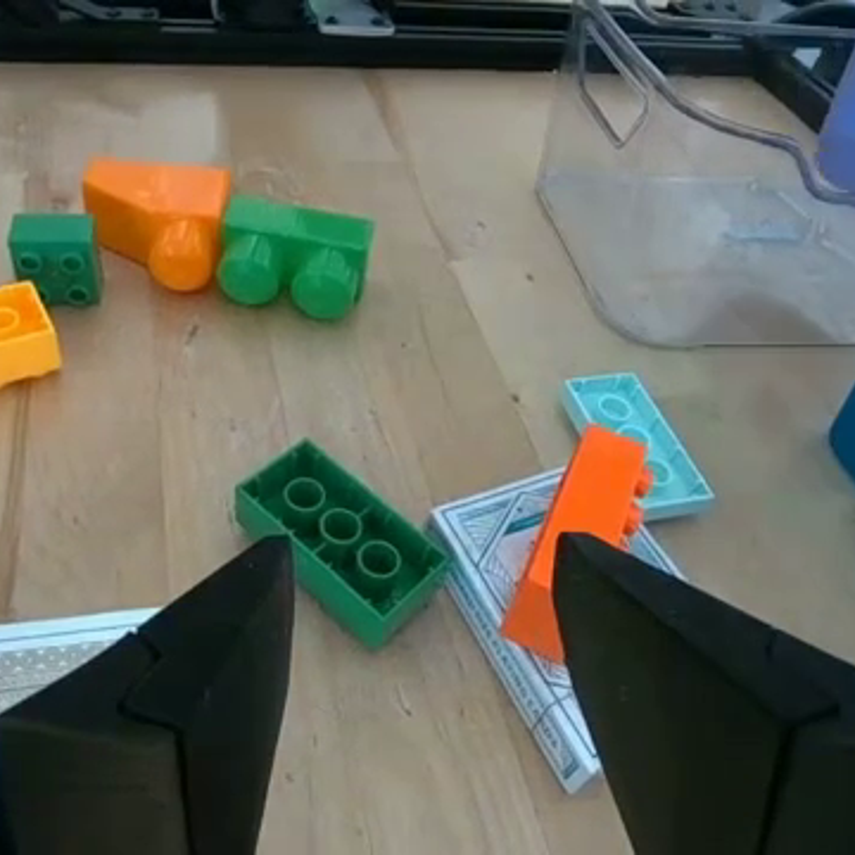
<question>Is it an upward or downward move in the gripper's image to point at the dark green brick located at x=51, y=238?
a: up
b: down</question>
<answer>a</answer>
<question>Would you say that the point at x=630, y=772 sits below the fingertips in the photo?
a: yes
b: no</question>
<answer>a</answer>
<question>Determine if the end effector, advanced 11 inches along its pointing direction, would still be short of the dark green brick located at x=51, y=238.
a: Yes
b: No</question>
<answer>b</answer>
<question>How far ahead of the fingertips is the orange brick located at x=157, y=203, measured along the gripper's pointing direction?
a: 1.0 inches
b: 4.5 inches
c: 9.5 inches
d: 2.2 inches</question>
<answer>c</answer>
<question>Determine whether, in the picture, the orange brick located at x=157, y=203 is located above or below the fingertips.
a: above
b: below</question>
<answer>a</answer>
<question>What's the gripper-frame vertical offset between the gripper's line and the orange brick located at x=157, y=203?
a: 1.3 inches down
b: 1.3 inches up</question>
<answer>b</answer>
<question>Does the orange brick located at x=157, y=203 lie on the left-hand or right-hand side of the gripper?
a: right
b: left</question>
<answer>b</answer>
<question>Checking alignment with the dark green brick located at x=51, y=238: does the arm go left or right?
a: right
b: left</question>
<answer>b</answer>
